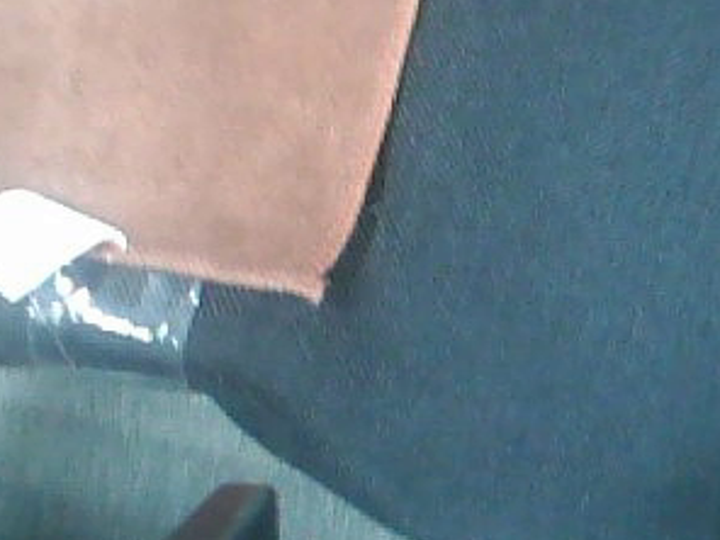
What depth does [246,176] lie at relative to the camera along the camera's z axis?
331 millimetres

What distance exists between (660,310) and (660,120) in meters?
0.051

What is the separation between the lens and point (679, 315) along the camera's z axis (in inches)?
12.21

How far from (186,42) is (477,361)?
118 millimetres

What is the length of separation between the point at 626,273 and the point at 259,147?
0.104 meters

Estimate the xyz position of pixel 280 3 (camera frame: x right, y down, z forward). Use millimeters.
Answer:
(-21, -73, 338)

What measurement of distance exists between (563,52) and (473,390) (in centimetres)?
9.4

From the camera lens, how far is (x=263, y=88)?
0.335 meters

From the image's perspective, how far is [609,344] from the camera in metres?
0.312

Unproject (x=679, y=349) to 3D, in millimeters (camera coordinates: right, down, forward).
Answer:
(83, 21, 309)

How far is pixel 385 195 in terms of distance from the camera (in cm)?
32.7

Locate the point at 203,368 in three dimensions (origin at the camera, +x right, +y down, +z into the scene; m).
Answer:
(-0.041, 0.026, 0.330)

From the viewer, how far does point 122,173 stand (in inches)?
13.23

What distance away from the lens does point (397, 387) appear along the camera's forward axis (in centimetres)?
31.9

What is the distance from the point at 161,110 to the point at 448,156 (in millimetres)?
79

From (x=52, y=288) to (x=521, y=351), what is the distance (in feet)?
0.404

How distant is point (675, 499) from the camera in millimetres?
304

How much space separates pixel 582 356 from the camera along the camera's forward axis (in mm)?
313
